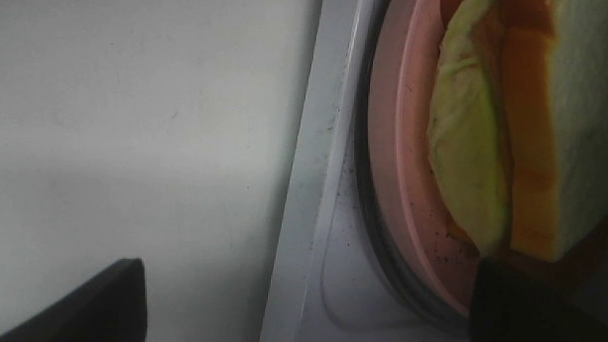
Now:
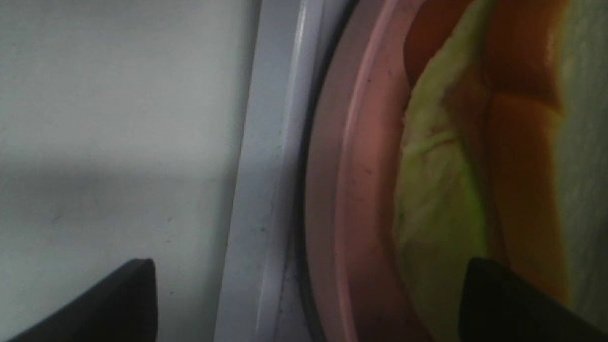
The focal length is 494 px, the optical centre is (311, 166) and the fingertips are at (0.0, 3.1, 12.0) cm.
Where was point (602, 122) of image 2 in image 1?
[585, 52]
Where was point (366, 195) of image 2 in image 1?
[408, 107]
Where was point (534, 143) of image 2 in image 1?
[535, 63]
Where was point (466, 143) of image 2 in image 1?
[486, 67]
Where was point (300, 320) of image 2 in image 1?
[354, 198]
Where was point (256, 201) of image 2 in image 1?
[324, 109]
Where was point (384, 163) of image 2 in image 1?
[422, 84]
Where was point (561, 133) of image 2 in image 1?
[555, 55]
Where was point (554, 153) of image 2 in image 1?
[550, 69]
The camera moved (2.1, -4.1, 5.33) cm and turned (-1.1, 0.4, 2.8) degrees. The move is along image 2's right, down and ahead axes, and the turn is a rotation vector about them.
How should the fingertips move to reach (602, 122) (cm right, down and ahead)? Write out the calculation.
Match in image 1: (585, 52)
Lens distortion: small
Without the rotation = (585, 52) rotated by (1.1, -0.4, -2.8) degrees = (576, 29)
Disparity in y = 29 − 122 = -93 px
Pixels from centre = 29 − 166 = -137 px
Depth = (focal length × move down − pixels from centre × move ahead) ÷ disparity = (494 × (-4.1) − (-137) × 5.33) ÷ (-93) = (-2025.4 − (-730.21)) ÷ (-93) = -1295.19 ÷ (-93) = 13.9 cm
Right of the camera ≈ 8.0 cm
Down from the camera ≈ -1.2 cm
From the fingertips = (right, down, depth) − fingertips = (8.0, -1.2, 13.9) − (0.0, 3.1, 12.0) = (8.0, -4.3, 1.9) cm
Between the fingers? no
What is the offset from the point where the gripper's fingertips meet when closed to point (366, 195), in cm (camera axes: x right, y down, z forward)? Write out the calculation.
Match in image 1: (408, 107)
Lens distortion: small
Without the rotation = (408, 107) rotated by (1.1, -0.4, -2.8) degrees = (401, 93)
Disparity in y = 93 − 195 = -102 px
Pixels from centre = 93 − 166 = -73 px
Depth = (focal length × move down − pixels from centre × move ahead) ÷ disparity = (494 × (-4.1) − (-73) × 5.33) ÷ (-102) = (-2025.4 − (-389.09)) ÷ (-102) = -1636.31 ÷ (-102) = 16.0 cm
Right of the camera = (x − centre x) × depth ÷ focal length = (366 − 311) × 16.0 ÷ 494 = 1.8 cm
Down from the camera = (y − centre y) × depth ÷ focal length = (195 − 166) × 16.0 ÷ 494 = 0.9 cm
From the fingertips = (right, down, depth) − fingertips = (1.8, 0.9, 16.0) − (0.0, 3.1, 12.0) = (1.8, -2.2, 4.0) cm
Between the fingers? no
